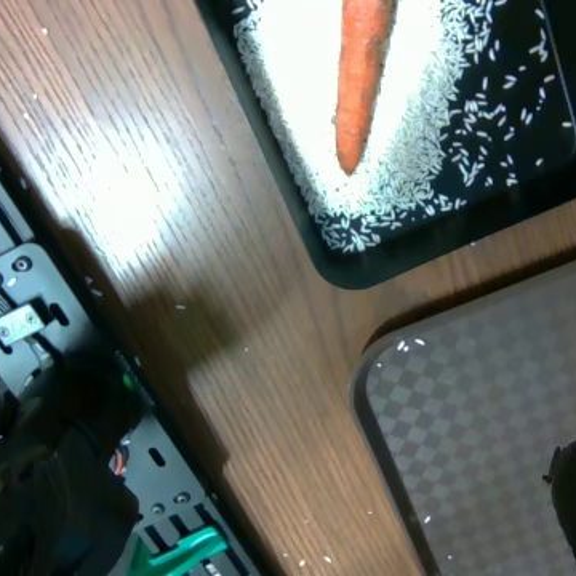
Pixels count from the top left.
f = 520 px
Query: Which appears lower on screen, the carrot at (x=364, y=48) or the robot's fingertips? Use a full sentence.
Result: In the photo, the robot's fingertips appear lower than the carrot at (x=364, y=48).
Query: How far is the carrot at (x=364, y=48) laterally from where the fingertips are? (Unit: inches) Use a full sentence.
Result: Relative to the jaws, the side-to-side position of the carrot at (x=364, y=48) is 1.2 in right.
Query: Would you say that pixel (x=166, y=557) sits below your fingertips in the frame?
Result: Yes.
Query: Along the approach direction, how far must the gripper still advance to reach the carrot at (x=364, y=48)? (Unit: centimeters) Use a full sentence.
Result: Ignoring sideways offset, the carrot at (x=364, y=48) is ahead of the fingertips along the gripper's pointing direction by 22.7 cm.
